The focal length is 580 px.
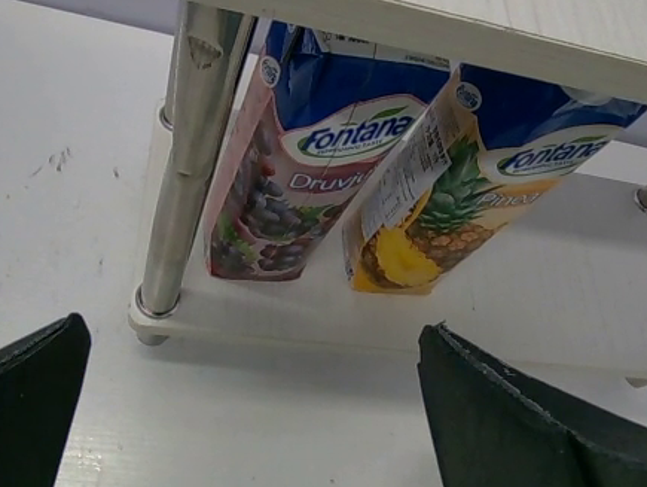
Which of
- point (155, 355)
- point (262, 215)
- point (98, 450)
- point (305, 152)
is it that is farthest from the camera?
point (155, 355)

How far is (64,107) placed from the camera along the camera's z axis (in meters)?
0.515

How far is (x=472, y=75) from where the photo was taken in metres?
0.308

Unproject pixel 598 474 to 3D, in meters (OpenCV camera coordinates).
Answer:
(0.032, 0.027, 0.069)

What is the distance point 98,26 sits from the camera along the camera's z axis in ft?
1.869

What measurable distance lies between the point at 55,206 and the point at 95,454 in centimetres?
20.5

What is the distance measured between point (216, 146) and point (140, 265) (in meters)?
0.203

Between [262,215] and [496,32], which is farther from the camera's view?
[262,215]

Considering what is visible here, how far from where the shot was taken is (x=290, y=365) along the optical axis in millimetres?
473

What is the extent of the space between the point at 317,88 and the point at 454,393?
6.17 inches

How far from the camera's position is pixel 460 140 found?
0.316 metres

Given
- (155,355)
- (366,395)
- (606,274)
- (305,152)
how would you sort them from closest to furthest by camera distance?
1. (305,152)
2. (155,355)
3. (366,395)
4. (606,274)

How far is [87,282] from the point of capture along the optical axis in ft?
1.470

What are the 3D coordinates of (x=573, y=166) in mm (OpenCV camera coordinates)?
(129, -40, 314)

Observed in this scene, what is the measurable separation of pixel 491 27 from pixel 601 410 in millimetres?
122

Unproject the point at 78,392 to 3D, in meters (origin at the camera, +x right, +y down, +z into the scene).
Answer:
(-0.061, 0.037, 0.139)

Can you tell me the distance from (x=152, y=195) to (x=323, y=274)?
14.4cm

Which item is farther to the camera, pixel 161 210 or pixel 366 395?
pixel 366 395

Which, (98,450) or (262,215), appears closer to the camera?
(262,215)

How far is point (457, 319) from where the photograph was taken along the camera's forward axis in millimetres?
468

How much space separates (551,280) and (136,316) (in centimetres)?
34.9

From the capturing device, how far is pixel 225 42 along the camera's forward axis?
0.607 feet

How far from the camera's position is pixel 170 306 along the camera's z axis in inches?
15.00
